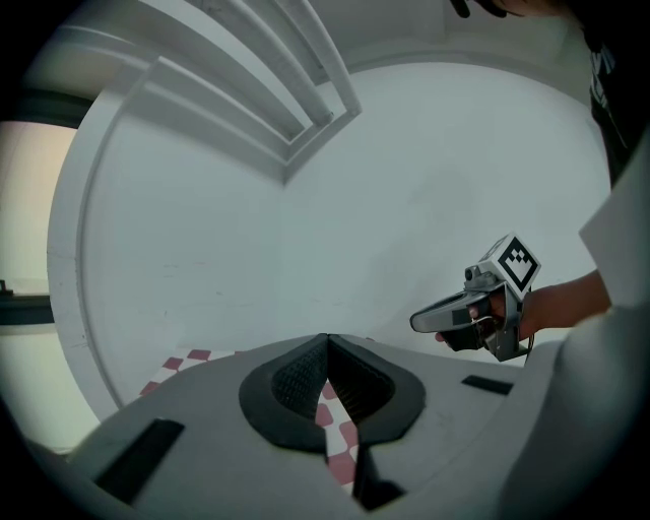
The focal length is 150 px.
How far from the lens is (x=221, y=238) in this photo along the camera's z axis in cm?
60.8

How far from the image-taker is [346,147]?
741 mm

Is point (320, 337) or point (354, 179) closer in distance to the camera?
point (320, 337)

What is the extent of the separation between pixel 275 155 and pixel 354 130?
51.4cm

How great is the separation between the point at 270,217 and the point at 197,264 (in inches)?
18.97

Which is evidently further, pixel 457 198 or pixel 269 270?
pixel 269 270

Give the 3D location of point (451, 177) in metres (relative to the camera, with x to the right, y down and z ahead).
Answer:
(0.549, -0.360, 0.512)

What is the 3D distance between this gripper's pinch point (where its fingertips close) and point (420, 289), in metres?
0.627

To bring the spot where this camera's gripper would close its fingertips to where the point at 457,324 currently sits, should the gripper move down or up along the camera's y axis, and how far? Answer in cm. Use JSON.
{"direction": "down", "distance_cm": 2.7}

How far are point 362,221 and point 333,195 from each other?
21.9 centimetres

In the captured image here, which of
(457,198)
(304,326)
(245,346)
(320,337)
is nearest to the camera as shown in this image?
(320,337)

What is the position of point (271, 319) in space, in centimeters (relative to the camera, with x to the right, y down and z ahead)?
(-33.4, 37.1, 87.9)

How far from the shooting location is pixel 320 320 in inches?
32.05

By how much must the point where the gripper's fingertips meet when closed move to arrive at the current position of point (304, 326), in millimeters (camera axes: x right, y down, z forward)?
(-138, 349, 756)

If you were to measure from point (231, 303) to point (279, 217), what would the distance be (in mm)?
576

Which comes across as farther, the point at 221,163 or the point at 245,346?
the point at 245,346

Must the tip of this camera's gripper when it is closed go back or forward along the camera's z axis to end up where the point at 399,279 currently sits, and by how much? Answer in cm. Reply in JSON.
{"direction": "forward", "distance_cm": 52.2}

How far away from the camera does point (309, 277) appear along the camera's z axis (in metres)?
0.847

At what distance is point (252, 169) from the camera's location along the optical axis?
718 mm

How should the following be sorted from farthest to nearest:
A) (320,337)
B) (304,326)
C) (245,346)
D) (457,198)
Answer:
1. (304,326)
2. (245,346)
3. (457,198)
4. (320,337)

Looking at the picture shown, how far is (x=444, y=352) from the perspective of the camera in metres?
0.519

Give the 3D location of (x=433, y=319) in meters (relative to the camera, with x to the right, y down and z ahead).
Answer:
(0.136, 0.076, 0.164)

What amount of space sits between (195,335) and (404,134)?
4.390 ft

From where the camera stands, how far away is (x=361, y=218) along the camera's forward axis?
712mm

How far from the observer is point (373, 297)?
2.248ft

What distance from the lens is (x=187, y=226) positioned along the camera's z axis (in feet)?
1.533

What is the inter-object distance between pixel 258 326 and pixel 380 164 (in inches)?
42.47
